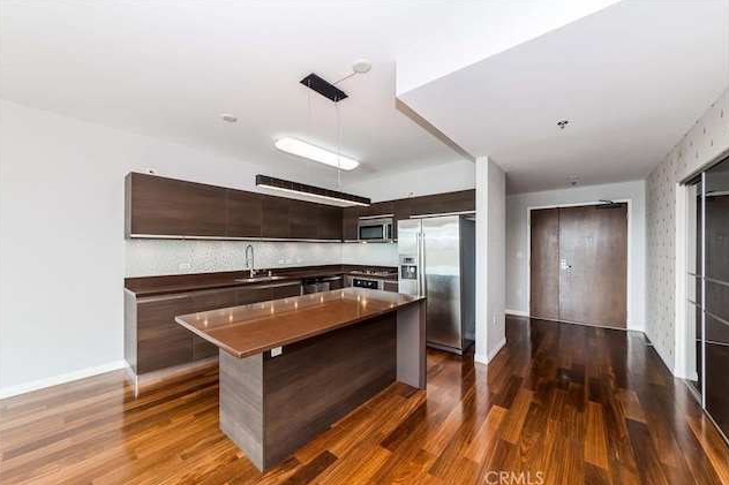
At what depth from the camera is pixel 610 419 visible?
2325 millimetres

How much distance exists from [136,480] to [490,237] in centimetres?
381

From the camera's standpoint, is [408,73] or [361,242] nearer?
[408,73]

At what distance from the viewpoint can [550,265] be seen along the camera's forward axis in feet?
18.4

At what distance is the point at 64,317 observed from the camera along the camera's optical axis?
298 cm

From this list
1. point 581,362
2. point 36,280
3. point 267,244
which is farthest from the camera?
point 267,244

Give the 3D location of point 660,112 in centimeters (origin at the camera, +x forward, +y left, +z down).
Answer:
(235, -235, -103)

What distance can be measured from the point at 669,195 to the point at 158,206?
228 inches

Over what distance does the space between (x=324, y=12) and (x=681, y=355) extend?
14.7ft

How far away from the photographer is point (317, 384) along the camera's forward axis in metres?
2.15

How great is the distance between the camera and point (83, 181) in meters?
3.11

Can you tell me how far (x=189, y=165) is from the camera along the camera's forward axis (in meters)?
3.92

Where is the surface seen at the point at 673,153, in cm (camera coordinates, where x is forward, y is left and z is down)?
(326, -339, -98)

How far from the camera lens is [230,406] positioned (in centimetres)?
209

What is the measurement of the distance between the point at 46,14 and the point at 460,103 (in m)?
2.64

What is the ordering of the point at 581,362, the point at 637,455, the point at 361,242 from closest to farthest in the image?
the point at 637,455 < the point at 581,362 < the point at 361,242

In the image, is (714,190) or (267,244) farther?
(267,244)

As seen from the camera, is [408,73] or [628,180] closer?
[408,73]

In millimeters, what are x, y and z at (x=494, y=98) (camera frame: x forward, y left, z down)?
(2118, -930, -1035)

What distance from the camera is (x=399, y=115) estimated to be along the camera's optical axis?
117 inches

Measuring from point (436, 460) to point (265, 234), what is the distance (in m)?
3.49

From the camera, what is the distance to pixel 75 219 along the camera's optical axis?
10.0 ft

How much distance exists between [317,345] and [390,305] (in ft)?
2.31
